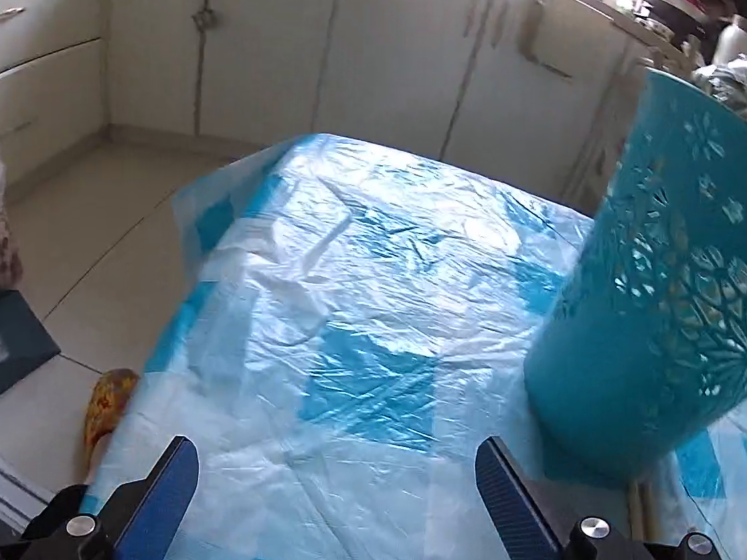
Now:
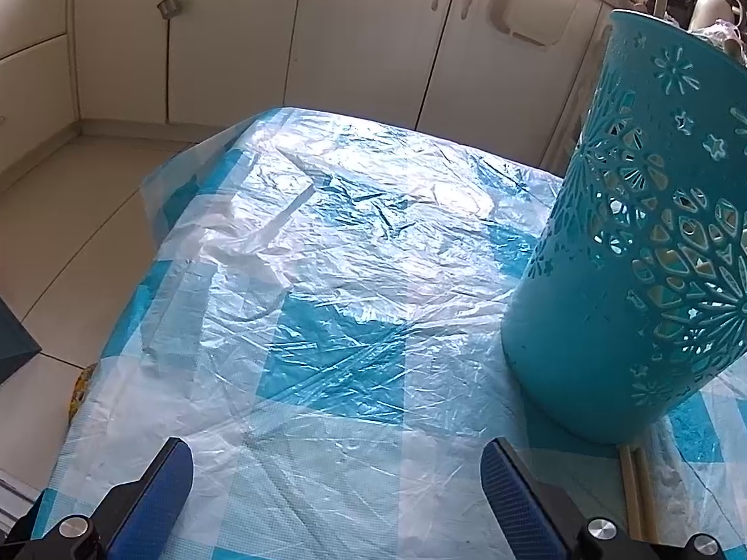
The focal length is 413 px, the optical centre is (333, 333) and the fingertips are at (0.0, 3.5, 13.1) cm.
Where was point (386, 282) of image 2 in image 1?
[418, 315]
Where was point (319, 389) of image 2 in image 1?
[355, 414]
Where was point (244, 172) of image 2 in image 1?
[284, 199]
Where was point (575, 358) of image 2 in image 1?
[593, 396]
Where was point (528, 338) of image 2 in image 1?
[549, 376]
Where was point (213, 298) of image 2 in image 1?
[257, 322]
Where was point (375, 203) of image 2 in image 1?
[408, 237]
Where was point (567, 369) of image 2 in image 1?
[584, 406]
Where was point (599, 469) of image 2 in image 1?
[607, 500]
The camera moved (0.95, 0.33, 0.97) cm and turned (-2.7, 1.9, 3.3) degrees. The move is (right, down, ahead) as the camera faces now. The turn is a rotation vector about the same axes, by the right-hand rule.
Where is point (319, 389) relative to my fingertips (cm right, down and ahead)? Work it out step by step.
Same point in image 1: (355, 414)
Lens distortion: small
Without the rotation = (355, 414) rotated by (2.7, -1.9, -3.3) degrees = (345, 393)
Parallax in x = 345 − 319 = 26 px
Pixels from centre = 345 − 333 = 12 px
Depth = (focal length × move right − pixels from centre × move ahead) / parallax = (413 × 0.95 − 12 × 0.97) / 26 = (392.35 − 11.64) / 26 = 380.71 / 26 = 14.6 cm
Right of the camera = (x − centre x) × depth / focal length = (319 − 333) × 14.6 / 413 = -0.5 cm
Down from the camera = (y − centre y) × depth / focal length = (389 − 333) × 14.6 / 413 = 2.0 cm
From the fingertips = (right, down, depth) − fingertips = (-0.5, 2.0, 14.6) − (0.0, 3.5, 13.1) = (-0.5, -1.5, 1.5) cm
If I closed now, would that point be between the fingertips? no
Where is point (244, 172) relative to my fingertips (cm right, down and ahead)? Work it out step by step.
Same point in image 1: (284, 199)
Lens distortion: too large to triangulate
Depth ≈ 23.2 cm
Right of the camera ≈ -5.4 cm
Down from the camera ≈ -9.7 cm
From the fingertips = (right, down, depth) − fingertips = (-5.4, -9.7, 23.2) − (0.0, 3.5, 13.1) = (-5.4, -13.2, 10.1) cm
If I closed now, would that point be between the fingertips? no
